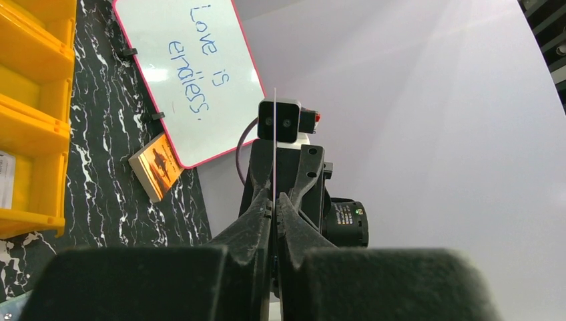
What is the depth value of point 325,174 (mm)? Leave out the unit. 275
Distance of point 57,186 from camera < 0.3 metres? No.
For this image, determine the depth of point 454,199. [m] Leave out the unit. 0.734
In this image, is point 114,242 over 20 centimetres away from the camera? Yes.
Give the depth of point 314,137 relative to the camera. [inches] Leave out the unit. 32.2
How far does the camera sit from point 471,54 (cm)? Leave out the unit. 74.4
